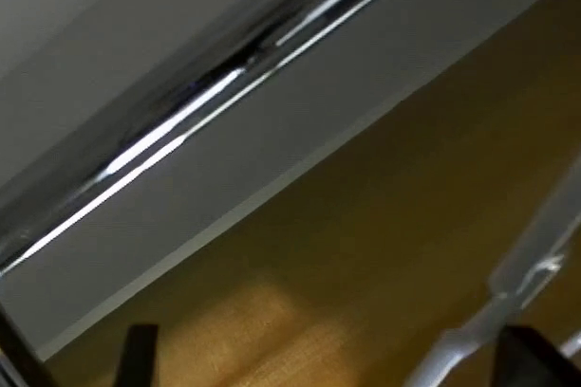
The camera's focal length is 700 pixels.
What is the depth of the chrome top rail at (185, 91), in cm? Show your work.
Actual size ≈ 2.1 cm
Edges: (165, 64), (209, 123)
Size in the image = √((209 - 165)² + (123 - 64)²) = 74 px
Depth = focal length × actual size / size in the image = 700 × 2.1 / 74 = 19.9 cm
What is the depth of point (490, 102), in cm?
126.7
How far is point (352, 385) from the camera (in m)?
1.249
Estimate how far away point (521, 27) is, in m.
1.283
